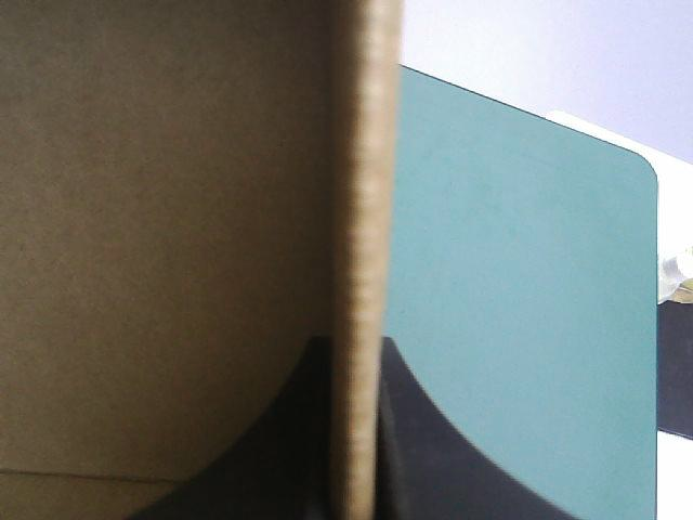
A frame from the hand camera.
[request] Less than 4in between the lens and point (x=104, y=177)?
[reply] No
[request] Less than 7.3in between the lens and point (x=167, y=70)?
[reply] Yes
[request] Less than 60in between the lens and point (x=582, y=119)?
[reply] Yes
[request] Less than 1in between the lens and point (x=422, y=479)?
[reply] No
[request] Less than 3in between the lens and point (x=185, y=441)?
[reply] No
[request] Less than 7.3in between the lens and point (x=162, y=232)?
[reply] Yes
